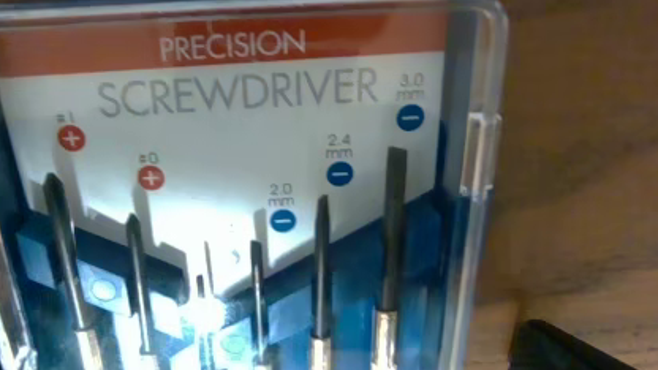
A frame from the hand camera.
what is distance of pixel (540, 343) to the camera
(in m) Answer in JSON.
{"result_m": 0.092}
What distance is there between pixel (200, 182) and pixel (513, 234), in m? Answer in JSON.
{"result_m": 0.054}
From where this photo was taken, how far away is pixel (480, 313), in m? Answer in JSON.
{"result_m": 0.099}
